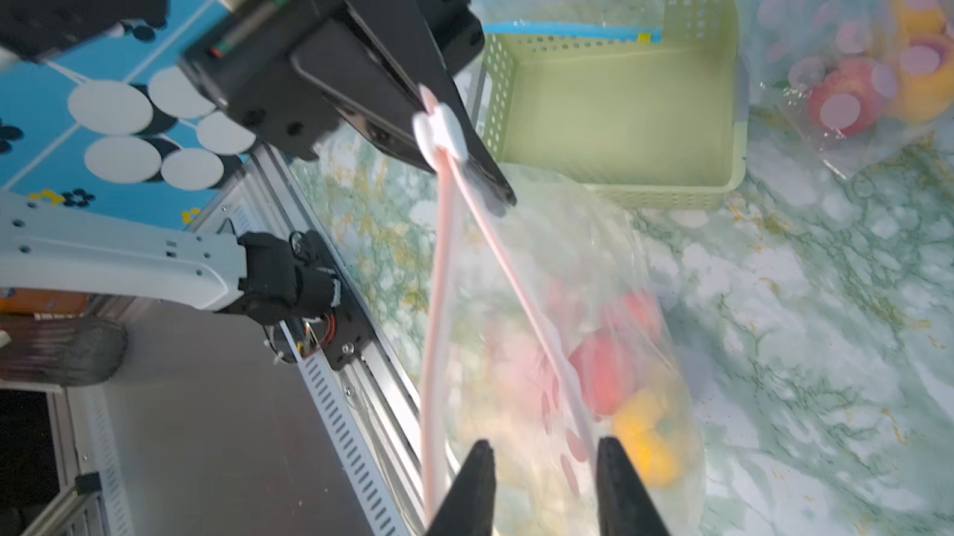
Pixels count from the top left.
To put the bag at (877, 38) dead centre, is aiming the camera a bit more to the right the correct fix?
Answer:
yes
Suppose you stand behind the camera facing the same way. Which shoulder, left or right, is the light green basket at (621, 113) farther from?
Answer:
left
If the light green basket at (621, 113) gets towed away from the middle of the image, which side goes last, right or left?
Answer:
left
